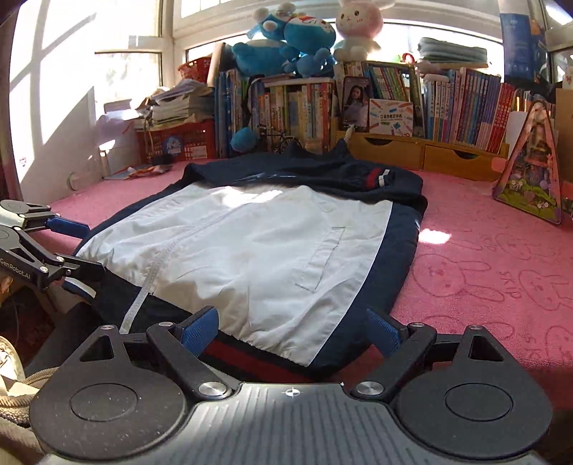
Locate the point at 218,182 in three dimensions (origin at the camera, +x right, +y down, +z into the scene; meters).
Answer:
(-0.139, -0.120, 0.480)

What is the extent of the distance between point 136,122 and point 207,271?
0.939 m

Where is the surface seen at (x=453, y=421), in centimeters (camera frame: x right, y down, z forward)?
(3.4, 3.7, 4.0)

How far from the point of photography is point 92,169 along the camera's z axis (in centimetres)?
69.3

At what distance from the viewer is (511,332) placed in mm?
166

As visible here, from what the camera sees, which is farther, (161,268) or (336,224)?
(336,224)

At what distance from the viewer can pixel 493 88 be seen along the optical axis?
1.539 ft

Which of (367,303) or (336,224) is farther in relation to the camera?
(336,224)

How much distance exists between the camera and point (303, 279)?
222 millimetres

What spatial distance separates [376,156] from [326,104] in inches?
7.71

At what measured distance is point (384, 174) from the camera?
0.477 metres

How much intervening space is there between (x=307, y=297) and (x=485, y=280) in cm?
19.6

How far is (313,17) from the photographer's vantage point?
56.0cm

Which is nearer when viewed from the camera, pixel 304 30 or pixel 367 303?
pixel 367 303

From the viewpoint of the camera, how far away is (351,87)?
25.19 inches

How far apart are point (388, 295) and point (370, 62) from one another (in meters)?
0.695

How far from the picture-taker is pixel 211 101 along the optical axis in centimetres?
75.2

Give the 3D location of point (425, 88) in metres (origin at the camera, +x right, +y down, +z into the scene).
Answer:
(0.356, -0.428, 0.564)

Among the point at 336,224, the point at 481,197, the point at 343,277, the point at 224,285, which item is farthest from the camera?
the point at 481,197

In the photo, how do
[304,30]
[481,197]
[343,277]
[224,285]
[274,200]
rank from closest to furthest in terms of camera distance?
[224,285]
[343,277]
[274,200]
[481,197]
[304,30]

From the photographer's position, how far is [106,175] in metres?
0.761

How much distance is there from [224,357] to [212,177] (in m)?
0.405

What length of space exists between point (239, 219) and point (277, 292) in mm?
139
